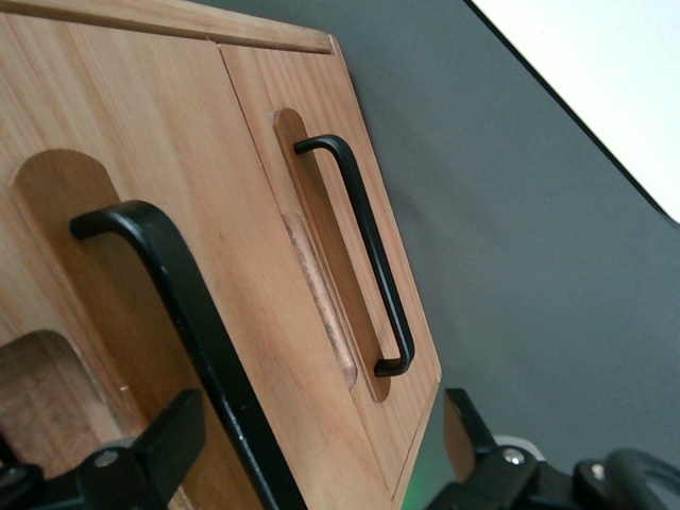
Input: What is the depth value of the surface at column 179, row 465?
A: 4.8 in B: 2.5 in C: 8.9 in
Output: A
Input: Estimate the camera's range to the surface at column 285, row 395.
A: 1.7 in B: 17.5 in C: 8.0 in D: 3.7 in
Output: C
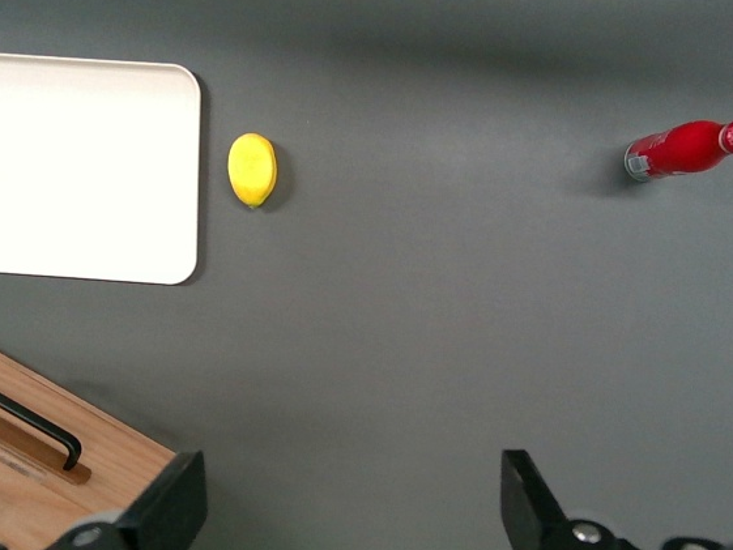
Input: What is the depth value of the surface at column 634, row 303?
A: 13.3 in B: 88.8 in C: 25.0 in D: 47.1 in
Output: C
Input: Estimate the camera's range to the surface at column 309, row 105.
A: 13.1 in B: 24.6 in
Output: B
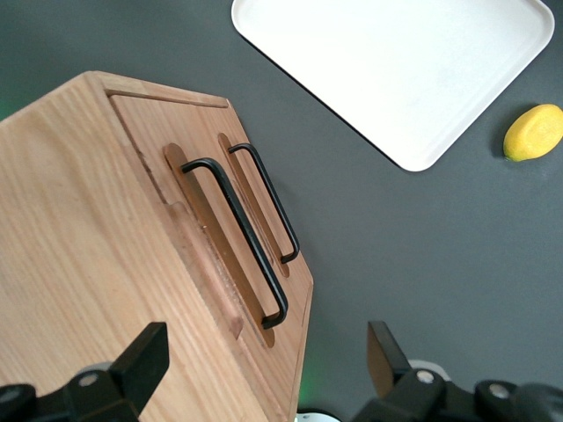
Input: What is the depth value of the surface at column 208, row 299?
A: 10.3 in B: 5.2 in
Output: A
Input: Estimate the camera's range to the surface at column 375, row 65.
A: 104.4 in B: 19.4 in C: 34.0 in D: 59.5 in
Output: B
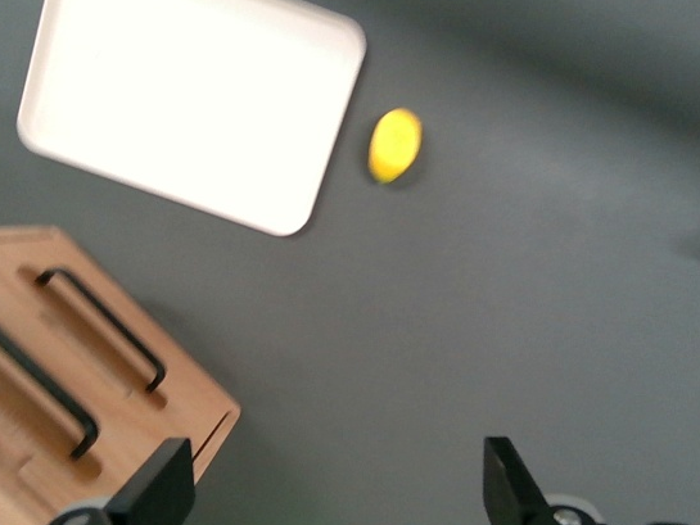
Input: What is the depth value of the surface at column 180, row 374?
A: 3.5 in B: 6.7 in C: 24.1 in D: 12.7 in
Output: C
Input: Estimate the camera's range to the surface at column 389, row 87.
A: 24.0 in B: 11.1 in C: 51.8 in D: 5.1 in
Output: A
